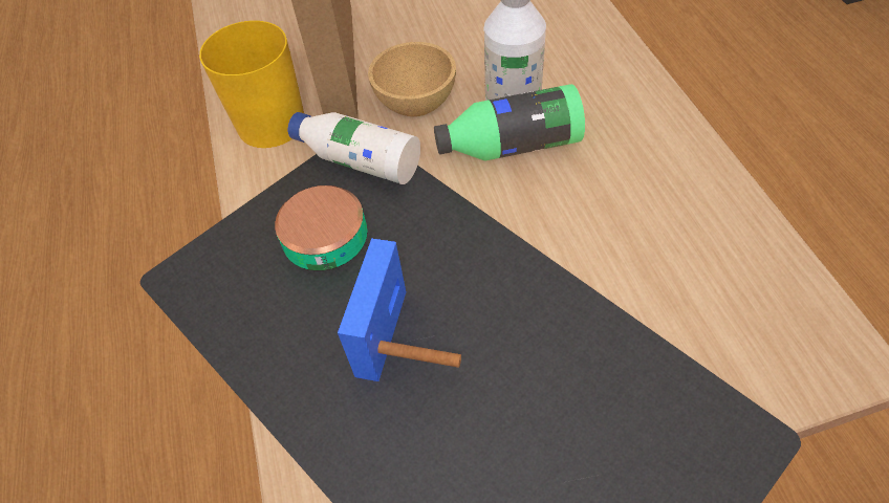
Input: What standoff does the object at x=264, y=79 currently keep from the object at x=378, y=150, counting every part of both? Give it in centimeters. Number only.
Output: 1.0
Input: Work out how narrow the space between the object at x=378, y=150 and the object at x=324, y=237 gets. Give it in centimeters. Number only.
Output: 3.7
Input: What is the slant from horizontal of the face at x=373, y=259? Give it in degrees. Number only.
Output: 0
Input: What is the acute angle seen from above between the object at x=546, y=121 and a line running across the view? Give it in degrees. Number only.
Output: 12
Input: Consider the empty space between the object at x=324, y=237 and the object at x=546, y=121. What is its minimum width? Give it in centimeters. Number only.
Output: 10.1
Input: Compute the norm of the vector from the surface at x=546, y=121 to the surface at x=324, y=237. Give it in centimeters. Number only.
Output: 25.1
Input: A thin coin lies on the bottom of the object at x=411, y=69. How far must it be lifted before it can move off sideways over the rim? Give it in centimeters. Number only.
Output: 4.5
